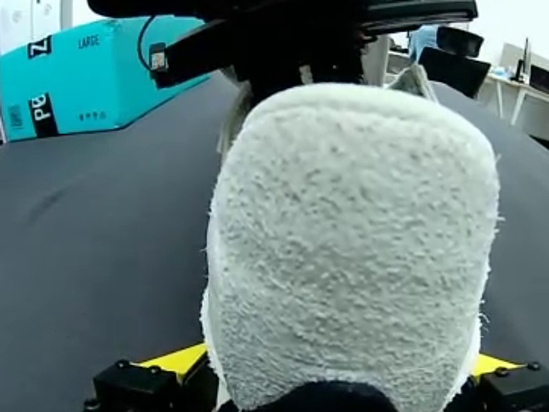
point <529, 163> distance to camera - 33.8cm.
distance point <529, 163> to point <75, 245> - 51.8cm.
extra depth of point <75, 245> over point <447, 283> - 14.8cm.
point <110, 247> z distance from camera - 19.5cm.
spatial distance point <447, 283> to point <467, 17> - 9.9cm.
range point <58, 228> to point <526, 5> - 401.6cm.
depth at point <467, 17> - 8.6cm.
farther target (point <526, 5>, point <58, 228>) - Point <526, 5>.
